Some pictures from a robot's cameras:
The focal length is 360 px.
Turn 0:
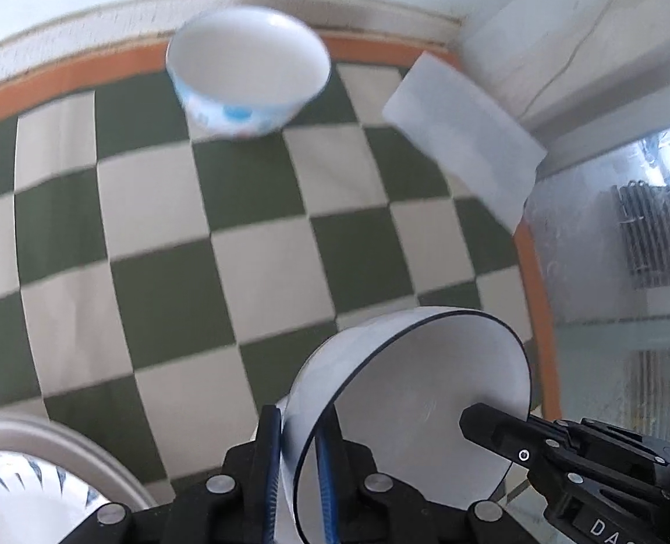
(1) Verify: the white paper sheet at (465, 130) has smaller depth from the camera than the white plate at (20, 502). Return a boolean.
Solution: False
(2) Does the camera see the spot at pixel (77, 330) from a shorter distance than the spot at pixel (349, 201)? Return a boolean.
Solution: True
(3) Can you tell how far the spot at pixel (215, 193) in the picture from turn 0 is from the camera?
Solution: 24.2 centimetres.
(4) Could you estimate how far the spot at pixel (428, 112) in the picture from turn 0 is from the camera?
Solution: 32.6 centimetres.
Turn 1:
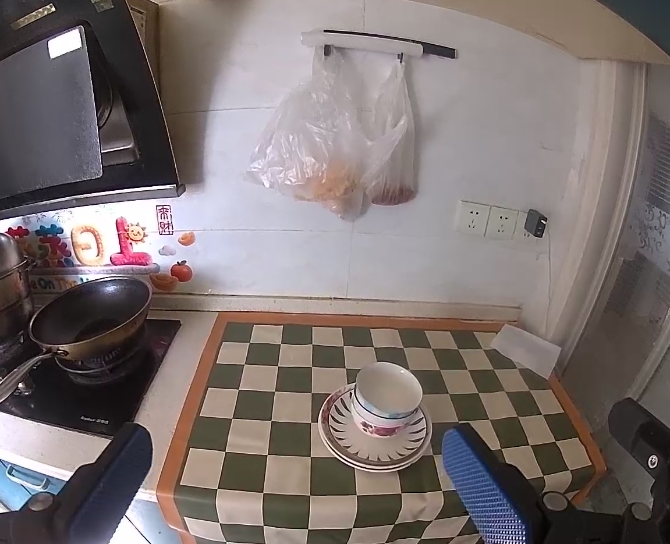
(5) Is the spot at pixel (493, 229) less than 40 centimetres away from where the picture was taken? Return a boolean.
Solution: False
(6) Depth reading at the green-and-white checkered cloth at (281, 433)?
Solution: 58.0 centimetres.
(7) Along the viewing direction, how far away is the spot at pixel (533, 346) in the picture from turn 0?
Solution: 34.4 centimetres.
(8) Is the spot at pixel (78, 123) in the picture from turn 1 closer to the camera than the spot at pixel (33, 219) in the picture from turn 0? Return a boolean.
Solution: False
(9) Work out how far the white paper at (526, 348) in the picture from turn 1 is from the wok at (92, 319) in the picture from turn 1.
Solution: 109.4 centimetres.
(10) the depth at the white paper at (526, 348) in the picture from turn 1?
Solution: 83.8 centimetres.
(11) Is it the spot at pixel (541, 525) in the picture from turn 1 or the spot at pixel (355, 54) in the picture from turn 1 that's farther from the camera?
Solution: The spot at pixel (355, 54) in the picture from turn 1.
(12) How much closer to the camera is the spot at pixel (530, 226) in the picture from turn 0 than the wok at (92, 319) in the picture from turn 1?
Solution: 23.2 centimetres.
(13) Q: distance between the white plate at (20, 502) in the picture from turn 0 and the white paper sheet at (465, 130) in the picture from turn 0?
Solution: 50.1 centimetres.
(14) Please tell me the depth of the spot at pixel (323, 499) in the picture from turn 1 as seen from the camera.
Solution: 46.6 centimetres.
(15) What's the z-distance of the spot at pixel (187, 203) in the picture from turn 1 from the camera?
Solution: 79.4 centimetres.
